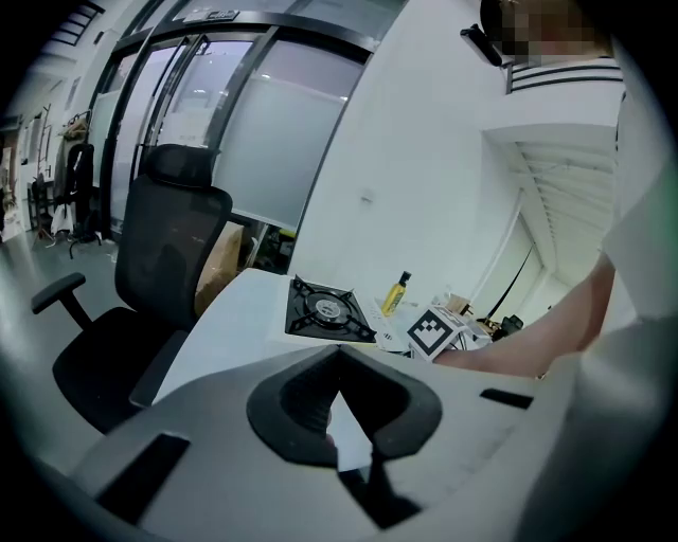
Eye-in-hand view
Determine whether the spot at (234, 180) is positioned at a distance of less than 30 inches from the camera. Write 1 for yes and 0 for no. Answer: 0
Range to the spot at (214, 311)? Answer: 34.0 centimeters, roughly.
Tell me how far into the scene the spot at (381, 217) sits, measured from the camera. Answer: 115.7 centimeters.
